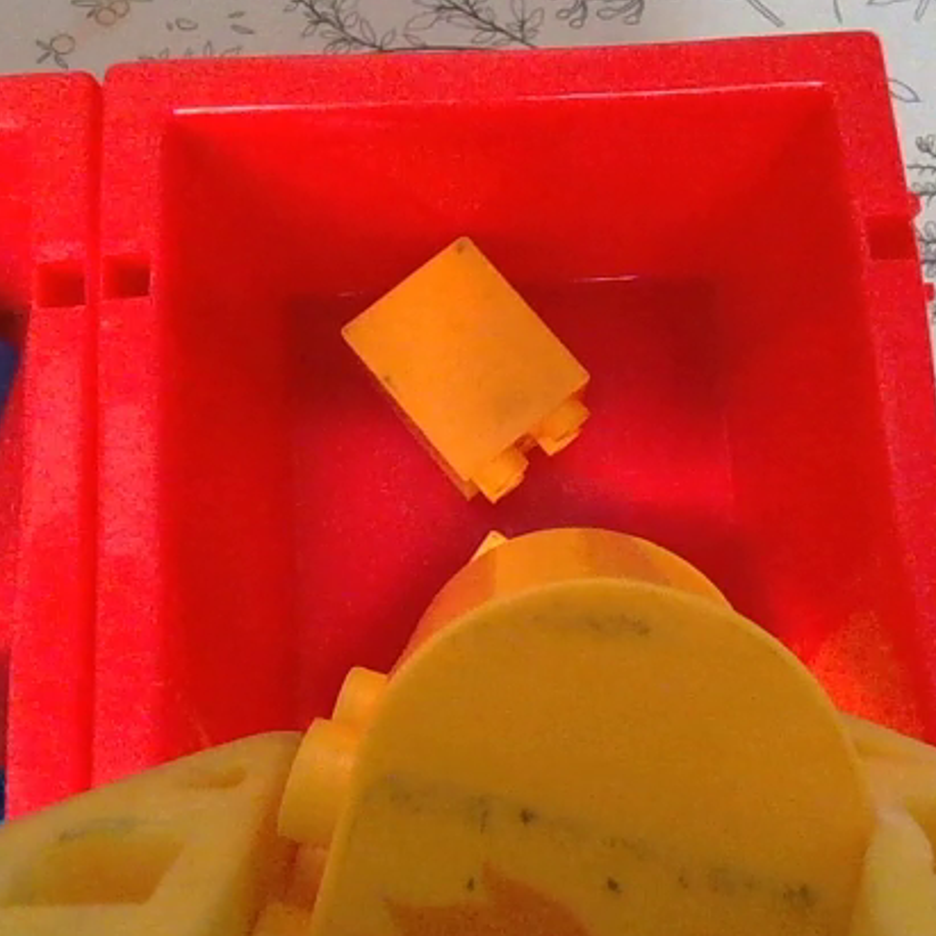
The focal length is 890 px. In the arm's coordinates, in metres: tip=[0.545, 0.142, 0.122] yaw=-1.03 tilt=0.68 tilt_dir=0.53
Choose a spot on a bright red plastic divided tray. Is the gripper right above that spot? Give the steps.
Bright red plastic divided tray: at (695, 206)
Going straight down, the gripper lands at: (523, 766)
Error right in the image: about 0.036 m
Error up in the image: about 0.094 m
Image right, in the arm's axes = (cos(yaw), sin(yaw)) = (cos(-1.03), sin(-1.03)) = (0.515, -0.857)
Image up, in the arm's axes = (-sin(yaw), cos(yaw)) = (0.857, 0.515)
Move = error right * image right + error up * image up = 0.036 * (0.515, -0.857) + 0.094 * (0.857, 0.515) = (0.099, 0.018) m
New position = tip + move = (0.545, 0.142) + (0.099, 0.018) = (0.644, 0.160) m
Length of the move = sqrt(0.099^2 + 0.018^2) = 0.101 m
Lined up (within 0.02 m)? 0.101 >= 0.02, so no
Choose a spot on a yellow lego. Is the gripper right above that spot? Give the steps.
Yellow lego: at (468, 360)
Going straight down, the gripper lands at: (523, 766)
Error right in the image: about -0.008 m
Error up in the image: about 0.065 m
Image right, in the arm's axes = (cos(yaw), sin(yaw)) = (cos(-1.03), sin(-1.03)) = (0.515, -0.857)
Image up, in the arm's axes = (-sin(yaw), cos(yaw)) = (0.857, 0.515)
Move = error right * image right + error up * image up = -0.008 * (0.515, -0.857) + 0.065 * (0.857, 0.515) = (0.052, 0.040) m
New position = tip + move = (0.545, 0.142) + (0.052, 0.040) = (0.597, 0.182) m
Length of the move = sqrt(0.052^2 + 0.040^2) = 0.066 m
Lined up (within 0.02 m)? 0.066 >= 0.02, so no
